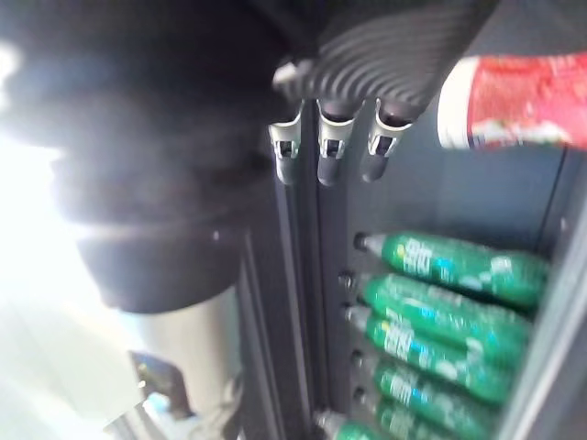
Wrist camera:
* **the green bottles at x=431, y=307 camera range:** 29cm
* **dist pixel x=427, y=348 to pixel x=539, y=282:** 12cm
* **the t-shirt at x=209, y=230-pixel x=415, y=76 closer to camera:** can't see any t-shirt
